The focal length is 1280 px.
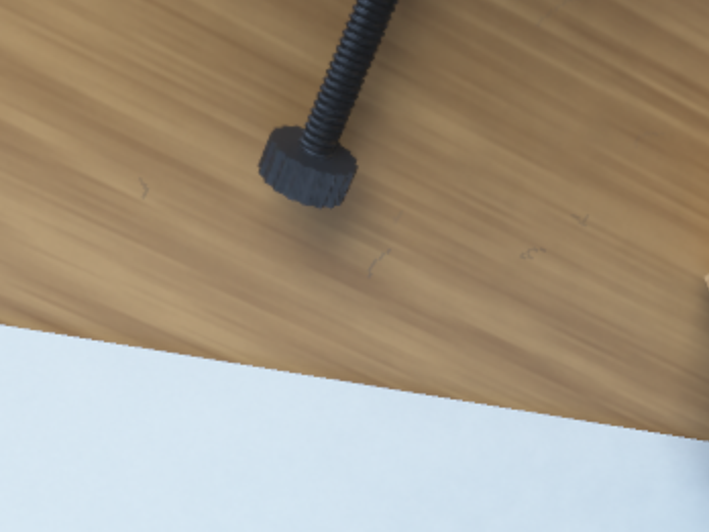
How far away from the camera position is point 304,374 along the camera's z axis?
0.150 m

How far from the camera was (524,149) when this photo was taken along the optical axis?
13.6cm

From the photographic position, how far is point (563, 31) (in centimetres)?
12.9

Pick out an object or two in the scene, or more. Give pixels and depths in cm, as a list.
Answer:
- bolt (316, 147): 12.9 cm

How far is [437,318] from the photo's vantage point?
146 mm

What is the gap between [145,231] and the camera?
14.1 cm

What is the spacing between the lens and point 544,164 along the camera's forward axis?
0.448ft

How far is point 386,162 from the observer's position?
0.449 feet

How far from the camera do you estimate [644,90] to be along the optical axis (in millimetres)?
132
